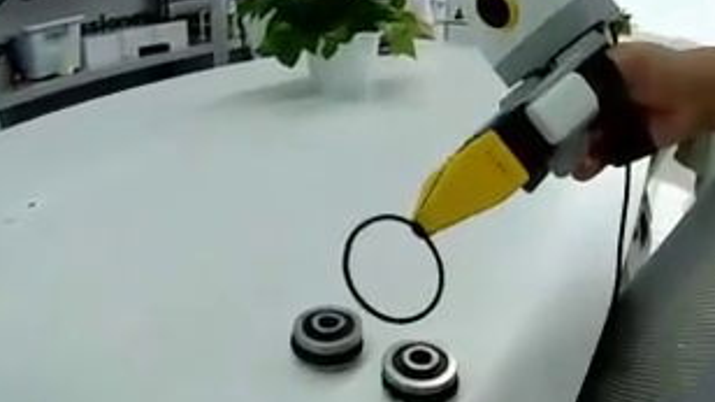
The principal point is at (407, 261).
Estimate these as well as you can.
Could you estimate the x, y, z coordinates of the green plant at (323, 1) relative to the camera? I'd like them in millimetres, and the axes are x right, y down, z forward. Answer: (-124, -469, 823)
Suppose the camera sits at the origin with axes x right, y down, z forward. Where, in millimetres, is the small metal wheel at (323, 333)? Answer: (-38, 46, 279)
